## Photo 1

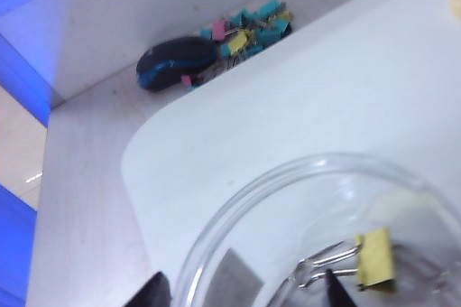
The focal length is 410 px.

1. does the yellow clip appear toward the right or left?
Right.
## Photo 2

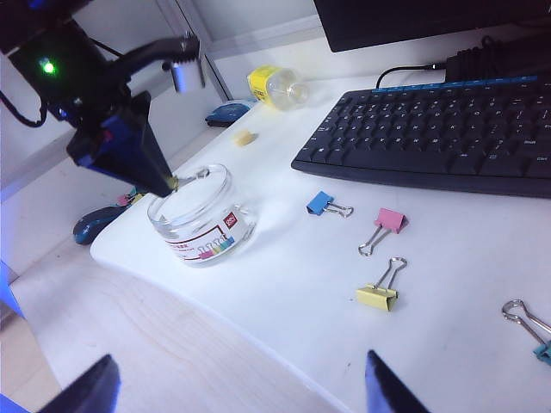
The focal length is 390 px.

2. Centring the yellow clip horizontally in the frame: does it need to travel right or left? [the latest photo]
Left.
